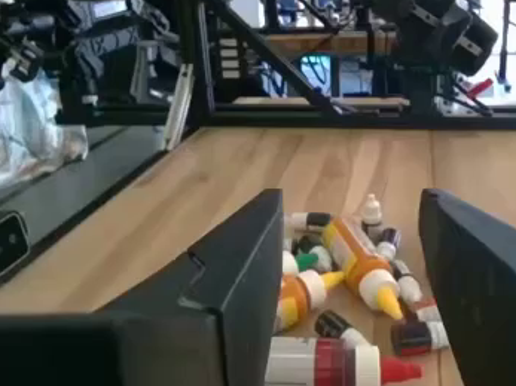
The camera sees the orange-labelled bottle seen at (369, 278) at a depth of 35.7 cm.
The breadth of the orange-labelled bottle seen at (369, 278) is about 3.4 cm.
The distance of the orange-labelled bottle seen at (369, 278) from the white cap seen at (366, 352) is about 7.5 cm.
